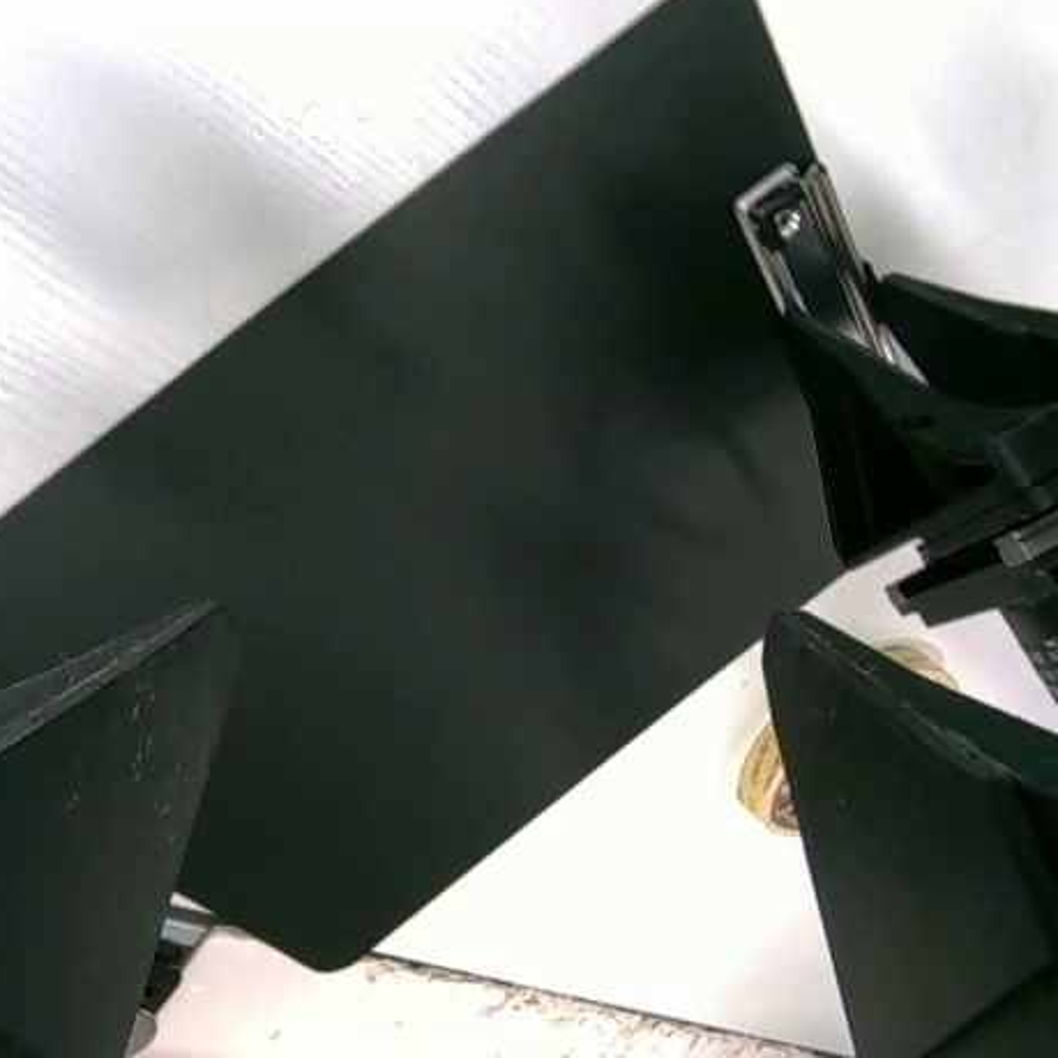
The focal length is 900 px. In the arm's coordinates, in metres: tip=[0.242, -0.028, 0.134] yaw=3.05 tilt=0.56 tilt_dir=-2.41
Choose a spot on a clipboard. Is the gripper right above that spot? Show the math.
Clipboard: at (404, 505)
Where the gripper would land: (345, 395)
Gap right in the picture ≈ 0.014 m
Gap up in the picture ≈ -0.037 m
Picture right, in the arm's axes = (cos(yaw), sin(yaw)) = (cos(3.05), sin(3.05)) = (-0.996, 0.091)
Picture up, in the arm's axes = (-sin(yaw), cos(yaw)) = (-0.091, -0.996)
Move = gap right · picture right + gap up · picture up = 0.014 · (-0.996, 0.091) + (-0.037) · (-0.091, -0.996) = (-0.011, 0.038) m
Target = tip + move = (0.242, -0.028) + (-0.011, 0.038) = (0.231, 0.010) m
Distance to move = √((-0.011)² + 0.038²) = 0.040 m
Lined up (within 0.02 m)? 0.040 ≥ 0.02, so no
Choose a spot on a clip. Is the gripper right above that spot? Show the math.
Clip: at (819, 263)
Where the gripper would land: (345, 395)
Gap right in the picture ≈ 0.147 m
Gap up in the picture ≈ 0.026 m
Picture right, in the arm's axes = (cos(yaw), sin(yaw)) = (cos(3.05), sin(3.05)) = (-0.996, 0.091)
Picture up, in the arm's axes = (-sin(yaw), cos(yaw)) = (-0.091, -0.996)
Move = gap right · picture right + gap up · picture up = 0.147 · (-0.996, 0.091) + 0.026 · (-0.091, -0.996) = (-0.149, -0.013) m
Target = tip + move = (0.242, -0.028) + (-0.149, -0.013) = (0.093, -0.041) m
Distance to move = √((-0.149)² + (-0.013)²) = 0.150 m
Lined up (within 0.02 m)? 0.150 ≥ 0.02, so no
